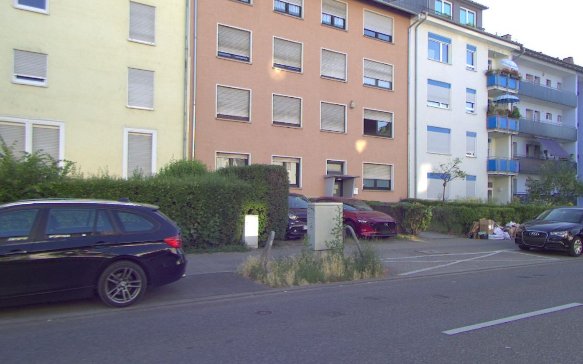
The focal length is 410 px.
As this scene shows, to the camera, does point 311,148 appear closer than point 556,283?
No

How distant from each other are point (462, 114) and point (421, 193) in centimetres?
645

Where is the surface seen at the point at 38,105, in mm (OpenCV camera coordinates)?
(-9488, -2758, 15415)

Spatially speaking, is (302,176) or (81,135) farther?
(302,176)

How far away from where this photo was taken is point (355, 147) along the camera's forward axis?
2311 centimetres

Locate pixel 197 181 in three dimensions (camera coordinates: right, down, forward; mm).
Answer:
(-2450, -14, 10694)

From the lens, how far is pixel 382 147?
2416 cm

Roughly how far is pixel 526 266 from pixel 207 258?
7047 mm

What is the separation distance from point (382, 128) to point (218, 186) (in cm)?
1589

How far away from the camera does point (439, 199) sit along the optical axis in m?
22.1

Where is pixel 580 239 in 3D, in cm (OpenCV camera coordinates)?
(871, 168, 1243)

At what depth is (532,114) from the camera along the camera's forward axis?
34.7 meters

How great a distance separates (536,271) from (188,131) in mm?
14308

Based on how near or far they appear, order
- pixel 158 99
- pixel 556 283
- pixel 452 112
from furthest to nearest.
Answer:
pixel 452 112 → pixel 158 99 → pixel 556 283

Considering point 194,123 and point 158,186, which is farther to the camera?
point 194,123

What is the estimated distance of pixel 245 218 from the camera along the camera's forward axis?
11.3m

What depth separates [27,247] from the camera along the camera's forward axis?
4983 mm

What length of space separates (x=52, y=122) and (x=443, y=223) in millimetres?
16822

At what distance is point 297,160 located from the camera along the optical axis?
21303 mm

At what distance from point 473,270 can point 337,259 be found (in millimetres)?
2869

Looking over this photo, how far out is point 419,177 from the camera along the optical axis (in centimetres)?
2567

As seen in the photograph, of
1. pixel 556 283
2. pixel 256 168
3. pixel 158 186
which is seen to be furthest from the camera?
pixel 256 168

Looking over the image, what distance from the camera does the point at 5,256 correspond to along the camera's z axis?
493 cm
